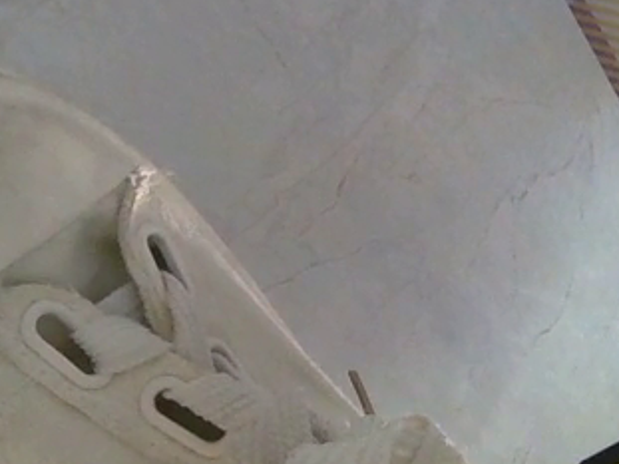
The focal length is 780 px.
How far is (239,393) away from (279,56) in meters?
0.185

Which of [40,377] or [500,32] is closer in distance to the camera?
[40,377]

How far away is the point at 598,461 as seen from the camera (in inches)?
6.55

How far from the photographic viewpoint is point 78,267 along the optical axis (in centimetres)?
18.0

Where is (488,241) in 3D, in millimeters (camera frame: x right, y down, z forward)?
(88, 5, 389)

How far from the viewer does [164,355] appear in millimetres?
176

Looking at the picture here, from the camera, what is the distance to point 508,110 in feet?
1.458

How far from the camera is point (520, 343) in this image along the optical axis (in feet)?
1.250

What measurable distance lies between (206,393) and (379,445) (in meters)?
0.043

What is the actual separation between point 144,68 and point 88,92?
0.087 ft

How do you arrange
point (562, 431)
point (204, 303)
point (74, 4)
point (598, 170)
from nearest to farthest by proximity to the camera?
point (204, 303)
point (74, 4)
point (562, 431)
point (598, 170)

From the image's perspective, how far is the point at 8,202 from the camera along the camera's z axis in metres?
0.167

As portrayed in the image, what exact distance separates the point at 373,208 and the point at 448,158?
0.071 m

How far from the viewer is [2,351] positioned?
16.1 cm

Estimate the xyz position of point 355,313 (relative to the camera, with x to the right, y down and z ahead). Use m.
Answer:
(0.018, 0.032, 0.307)

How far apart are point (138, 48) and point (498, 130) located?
0.223 metres

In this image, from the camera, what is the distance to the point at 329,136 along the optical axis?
0.330m

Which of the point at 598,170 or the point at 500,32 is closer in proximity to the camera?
the point at 500,32

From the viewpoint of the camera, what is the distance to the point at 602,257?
469mm

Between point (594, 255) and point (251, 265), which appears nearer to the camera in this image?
point (251, 265)

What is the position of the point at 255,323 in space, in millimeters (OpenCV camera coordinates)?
(-15, 25, 211)

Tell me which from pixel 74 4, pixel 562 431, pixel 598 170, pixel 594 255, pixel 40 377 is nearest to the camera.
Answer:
pixel 40 377

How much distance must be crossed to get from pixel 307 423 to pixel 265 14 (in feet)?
0.675
